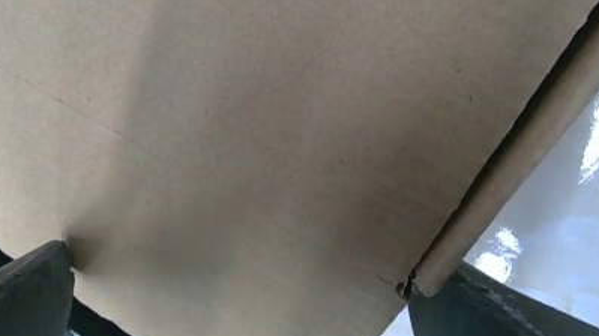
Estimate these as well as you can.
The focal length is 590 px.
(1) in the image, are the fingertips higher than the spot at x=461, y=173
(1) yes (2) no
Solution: 2
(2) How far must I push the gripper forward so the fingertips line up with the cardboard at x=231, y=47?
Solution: 0.6 cm
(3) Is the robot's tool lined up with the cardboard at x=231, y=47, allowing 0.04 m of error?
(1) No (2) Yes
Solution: 1
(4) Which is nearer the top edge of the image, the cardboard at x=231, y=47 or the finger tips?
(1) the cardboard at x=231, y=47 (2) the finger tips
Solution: 1
